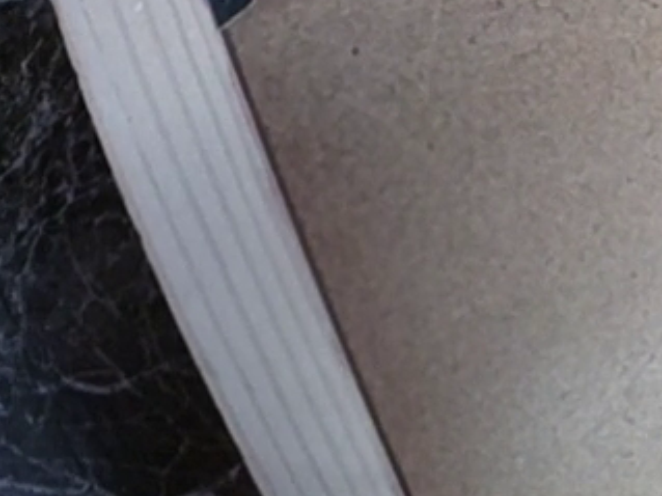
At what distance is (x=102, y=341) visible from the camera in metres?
0.089

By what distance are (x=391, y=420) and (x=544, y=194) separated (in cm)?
3.5

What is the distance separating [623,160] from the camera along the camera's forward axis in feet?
0.279

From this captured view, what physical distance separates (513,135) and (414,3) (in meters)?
0.020

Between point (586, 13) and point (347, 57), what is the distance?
0.030 metres

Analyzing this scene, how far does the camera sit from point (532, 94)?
8.4 cm

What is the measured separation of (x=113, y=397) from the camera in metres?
0.091

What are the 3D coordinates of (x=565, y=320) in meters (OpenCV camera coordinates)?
(0.030, 0.009, 0.088)

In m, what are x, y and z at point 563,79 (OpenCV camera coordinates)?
(0.028, -0.021, 0.083)

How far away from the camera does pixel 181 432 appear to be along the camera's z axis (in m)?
0.092

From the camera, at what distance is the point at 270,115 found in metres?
0.082

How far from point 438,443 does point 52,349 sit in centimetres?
5.2

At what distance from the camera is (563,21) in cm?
8.2

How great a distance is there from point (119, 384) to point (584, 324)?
0.202ft

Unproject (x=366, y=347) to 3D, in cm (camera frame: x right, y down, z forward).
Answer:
(0.4, 1.2, 8.8)

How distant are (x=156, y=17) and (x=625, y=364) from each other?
7.4cm

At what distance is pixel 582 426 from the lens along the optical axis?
0.091 meters

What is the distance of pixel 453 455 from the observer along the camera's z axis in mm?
90
